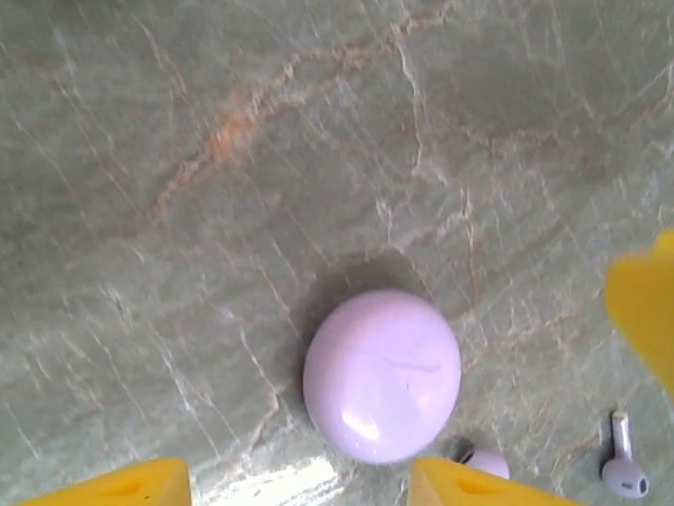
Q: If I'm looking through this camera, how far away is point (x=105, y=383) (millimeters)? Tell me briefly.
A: From where the picture was taken, point (x=105, y=383) is about 134 millimetres away.
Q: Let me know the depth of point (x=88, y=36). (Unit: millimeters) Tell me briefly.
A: From the viewpoint of this photo, point (x=88, y=36) is 128 millimetres away.
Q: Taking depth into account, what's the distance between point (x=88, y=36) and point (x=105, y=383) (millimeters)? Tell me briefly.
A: distance from point (x=88, y=36) to point (x=105, y=383) is roughly 83 millimetres
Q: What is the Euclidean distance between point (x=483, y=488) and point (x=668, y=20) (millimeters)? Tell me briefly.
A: From point (x=483, y=488) to point (x=668, y=20) it is 240 millimetres.
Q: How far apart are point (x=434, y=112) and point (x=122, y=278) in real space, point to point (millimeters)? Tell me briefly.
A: Point (x=122, y=278) lies at a distance from point (x=434, y=112) of about 108 millimetres.
